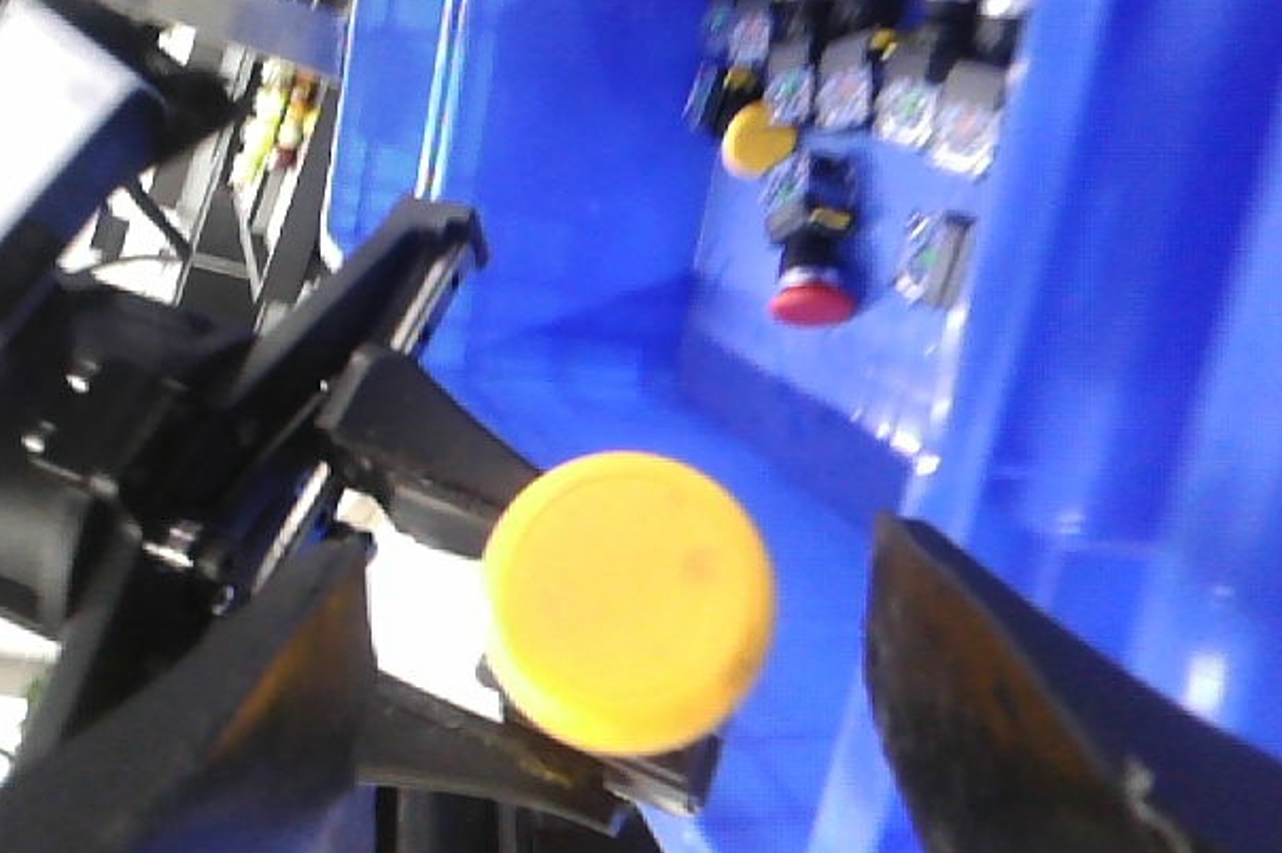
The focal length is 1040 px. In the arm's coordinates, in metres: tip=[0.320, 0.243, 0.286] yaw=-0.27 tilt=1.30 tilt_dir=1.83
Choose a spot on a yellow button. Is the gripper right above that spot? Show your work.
Yellow button: at (629, 569)
Going straight down, the gripper lands at: (690, 618)
Error right in the picture ≈ -0.005 m
Error up in the picture ≈ 0.007 m
Picture right, in the arm's axes = (cos(yaw), sin(yaw)) = (cos(-0.27), sin(-0.27)) = (0.964, -0.267)
Picture up, in the arm's axes = (-sin(yaw), cos(yaw)) = (0.267, 0.964)
Move = error right * picture right + error up * picture up = -0.005 * (0.964, -0.267) + 0.007 * (0.267, 0.964) = (-0.003, 0.008) m
Target = tip + move = (0.320, 0.243) + (-0.003, 0.008) = (0.317, 0.251) m
Length of the move = sqrt((-0.003)^2 + 0.008^2) = 0.009 m
Lined up (within 0.02 m)? 0.009 < 0.02, so yes
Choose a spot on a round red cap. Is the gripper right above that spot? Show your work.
Round red cap: at (811, 304)
Going straight down, the gripper lands at: (690, 618)
Error right in the picture ≈ -0.179 m (measured in the arm's xy plane; from this camera angle, the point appears right of the landing spot)
Error up in the picture ≈ 0.226 m
Picture right, in the arm's axes = (cos(yaw), sin(yaw)) = (cos(-0.27), sin(-0.27)) = (0.964, -0.267)
Picture up, in the arm's axes = (-sin(yaw), cos(yaw)) = (0.267, 0.964)
Move = error right * picture right + error up * picture up = -0.179 * (0.964, -0.267) + 0.226 * (0.267, 0.964) = (-0.112, 0.266) m
Target = tip + move = (0.320, 0.243) + (-0.112, 0.266) = (0.208, 0.509) m
Length of the move = sqrt((-0.112)^2 + 0.266^2) = 0.289 m
Lined up (within 0.02 m)? 0.289 >= 0.02, so no
